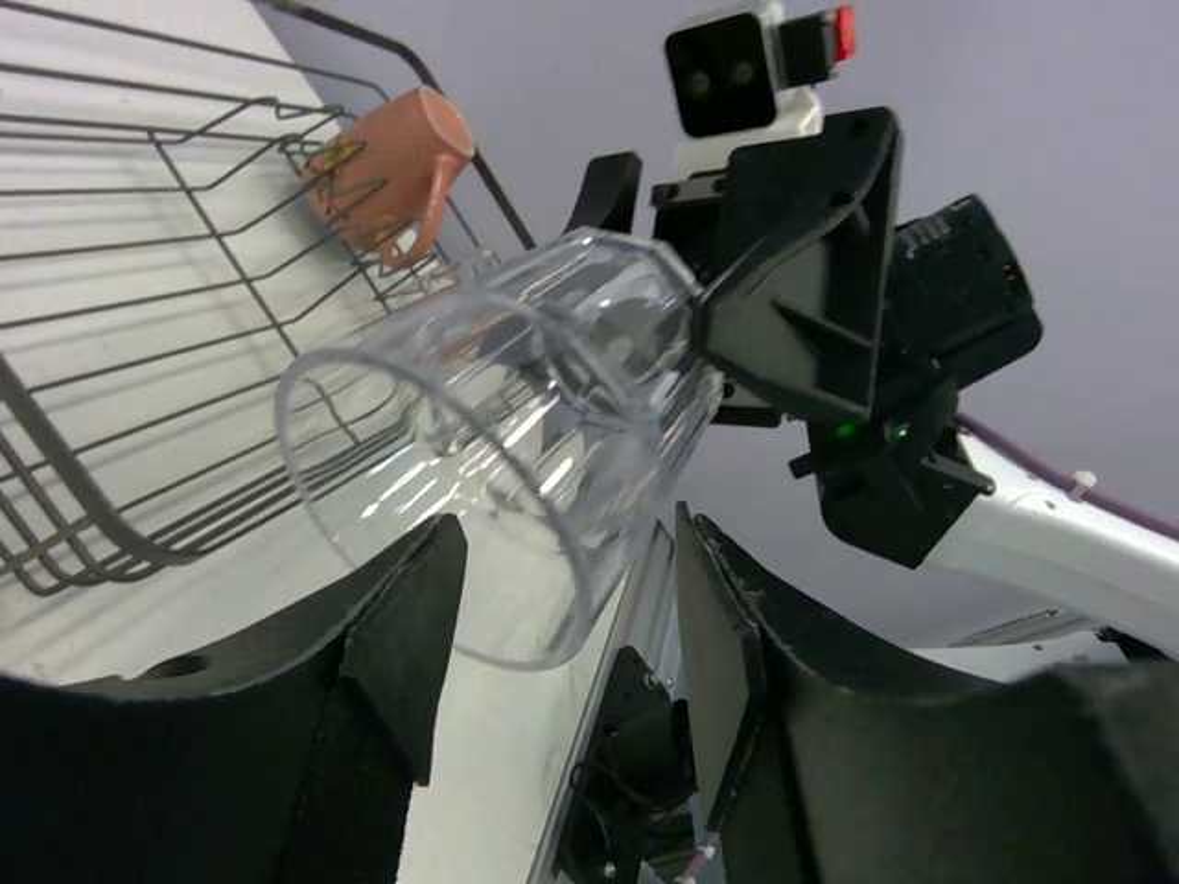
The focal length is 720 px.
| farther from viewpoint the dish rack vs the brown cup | The brown cup. |
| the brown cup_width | 11.6 centimetres. |
